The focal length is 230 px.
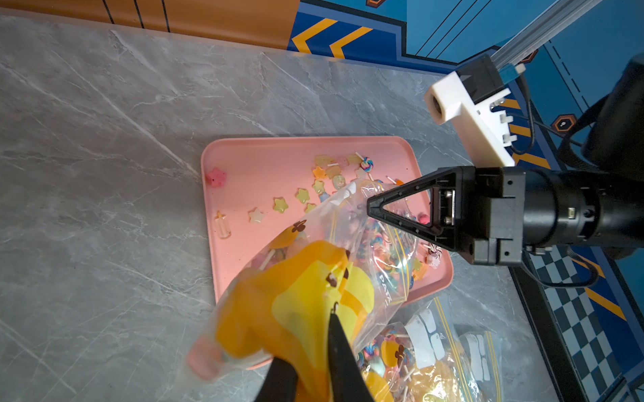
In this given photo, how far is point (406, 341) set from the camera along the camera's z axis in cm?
29.9

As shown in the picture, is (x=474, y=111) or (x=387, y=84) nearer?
(x=474, y=111)

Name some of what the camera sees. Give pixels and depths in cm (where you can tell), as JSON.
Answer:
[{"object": "bag", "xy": [306, 290]}, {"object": "pink tray", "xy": [250, 167], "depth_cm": 32.2}]

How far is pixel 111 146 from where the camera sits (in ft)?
0.867

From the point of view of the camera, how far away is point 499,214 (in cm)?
15.9

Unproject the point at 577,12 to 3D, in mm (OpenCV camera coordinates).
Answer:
(549, -380, 503)

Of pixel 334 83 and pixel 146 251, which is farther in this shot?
pixel 334 83

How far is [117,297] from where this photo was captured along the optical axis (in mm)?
229

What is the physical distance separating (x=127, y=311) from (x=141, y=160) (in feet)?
0.531

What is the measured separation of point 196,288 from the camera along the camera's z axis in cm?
25.8

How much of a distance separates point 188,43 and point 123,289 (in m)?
0.337

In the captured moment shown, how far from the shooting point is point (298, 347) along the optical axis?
7.2 cm

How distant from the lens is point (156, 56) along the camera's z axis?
31.8 cm

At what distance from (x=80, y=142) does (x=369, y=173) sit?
395 mm

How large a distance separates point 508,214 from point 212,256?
28.0 cm

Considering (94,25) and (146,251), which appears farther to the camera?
(94,25)

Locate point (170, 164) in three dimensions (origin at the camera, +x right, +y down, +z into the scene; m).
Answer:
(-0.195, -0.045, 0.285)

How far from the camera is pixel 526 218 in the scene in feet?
0.574
